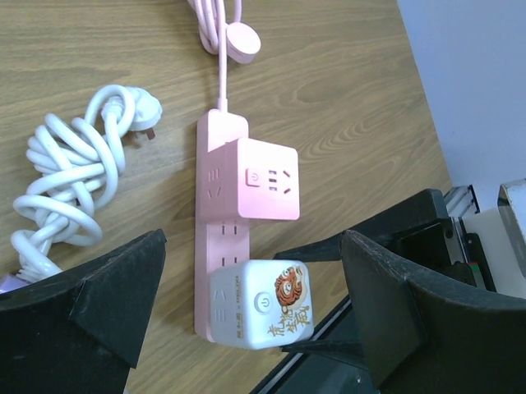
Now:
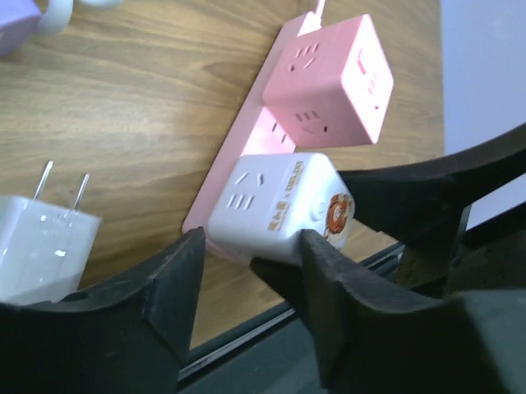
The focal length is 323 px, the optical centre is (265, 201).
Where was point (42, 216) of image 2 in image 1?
out of view
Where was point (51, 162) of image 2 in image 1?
hidden
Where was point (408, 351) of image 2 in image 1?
on the gripper
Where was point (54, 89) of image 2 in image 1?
hidden
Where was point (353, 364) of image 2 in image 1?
on the gripper
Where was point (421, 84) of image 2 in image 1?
[388, 82]
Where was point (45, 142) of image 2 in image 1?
hidden
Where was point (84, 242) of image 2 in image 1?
out of view
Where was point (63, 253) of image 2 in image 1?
out of view
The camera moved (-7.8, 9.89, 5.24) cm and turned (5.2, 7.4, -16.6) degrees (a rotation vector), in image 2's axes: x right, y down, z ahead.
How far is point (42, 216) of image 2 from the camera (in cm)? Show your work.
In image 1: out of view, so can't triangulate
Depth ~ 10.3 cm
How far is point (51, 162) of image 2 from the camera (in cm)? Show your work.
In image 1: hidden, so can't triangulate
Depth ~ 15.2 cm
